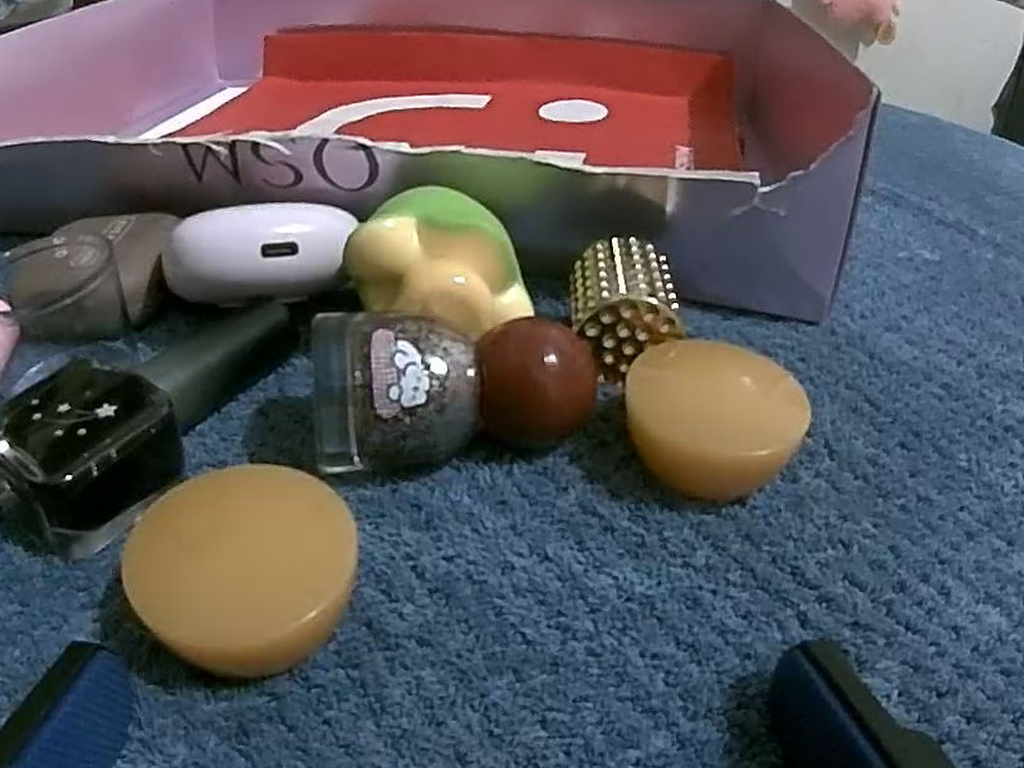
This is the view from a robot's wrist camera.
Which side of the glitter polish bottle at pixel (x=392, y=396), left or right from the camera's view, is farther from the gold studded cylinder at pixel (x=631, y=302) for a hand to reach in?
Left
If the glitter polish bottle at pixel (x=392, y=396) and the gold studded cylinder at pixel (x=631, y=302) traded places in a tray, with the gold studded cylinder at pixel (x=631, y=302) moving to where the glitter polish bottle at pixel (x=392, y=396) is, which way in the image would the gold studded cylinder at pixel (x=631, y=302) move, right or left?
Left
